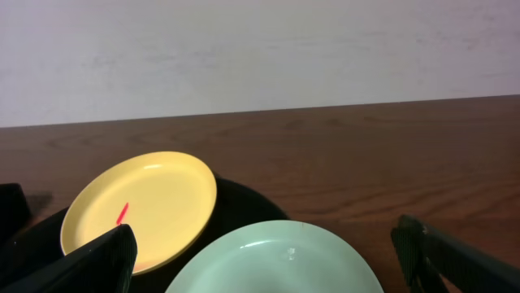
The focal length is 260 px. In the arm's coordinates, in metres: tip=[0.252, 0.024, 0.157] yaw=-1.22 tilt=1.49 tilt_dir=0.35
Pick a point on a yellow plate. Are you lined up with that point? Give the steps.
Yellow plate: at (143, 203)
Spot straight below the gripper: below the picture
Offset right in the picture: about -0.165 m
Offset up in the picture: about 0.199 m
Picture right, in the arm's axes = (cos(yaw), sin(yaw)) = (cos(-1.22), sin(-1.22)) = (0.344, -0.939)
Picture up, in the arm's axes = (-sin(yaw), cos(yaw)) = (0.939, 0.344)
Move = offset right * picture right + offset up * picture up = -0.165 * (0.344, -0.939) + 0.199 * (0.939, 0.344) = (0.130, 0.223) m
Goal = tip + move = (0.252, 0.024) + (0.130, 0.223) = (0.382, 0.247) m
Distance to move = sqrt(0.130^2 + 0.223^2) = 0.258 m
Lined up (within 0.02 m)? 0.258 >= 0.02, so no
